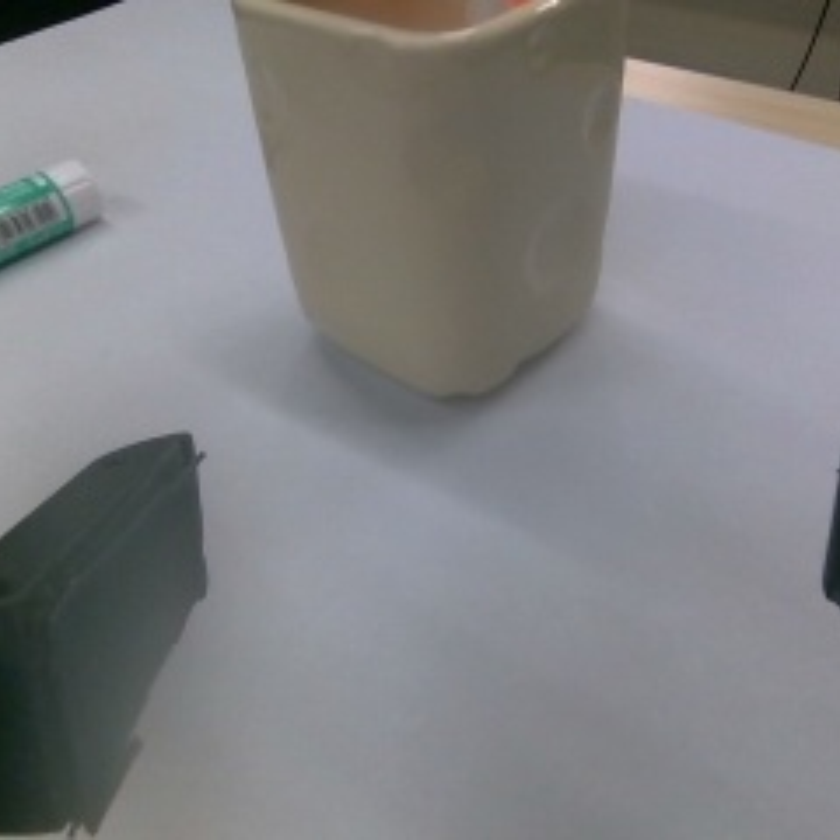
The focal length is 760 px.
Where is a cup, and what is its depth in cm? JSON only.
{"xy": [435, 103], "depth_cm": 16.1}
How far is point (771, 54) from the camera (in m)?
1.32
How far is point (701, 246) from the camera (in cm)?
28.8
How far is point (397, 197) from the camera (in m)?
0.18
